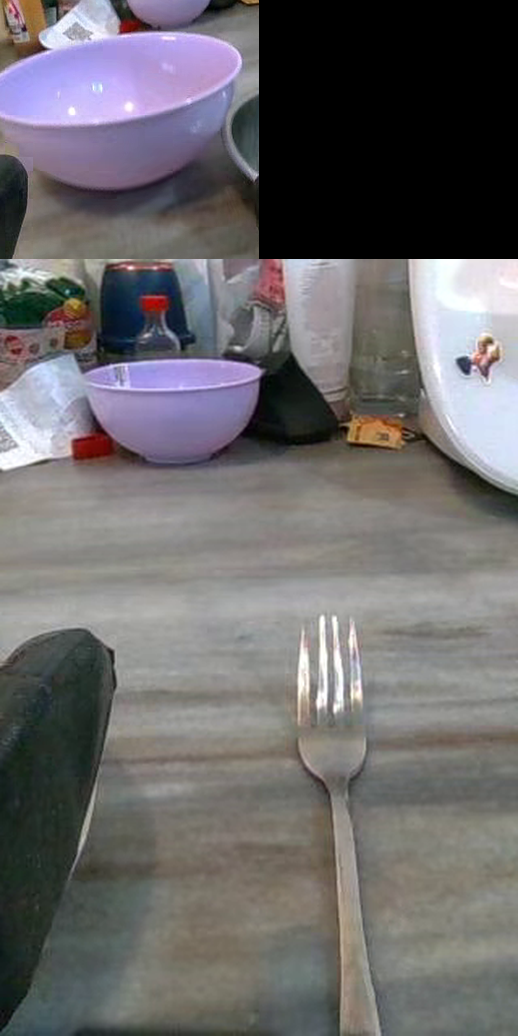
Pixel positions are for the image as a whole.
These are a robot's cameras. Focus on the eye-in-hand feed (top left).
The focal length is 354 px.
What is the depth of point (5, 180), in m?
0.084
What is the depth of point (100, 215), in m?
0.190
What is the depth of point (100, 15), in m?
0.538
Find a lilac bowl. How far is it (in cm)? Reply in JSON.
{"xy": [118, 108], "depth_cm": 25.0}
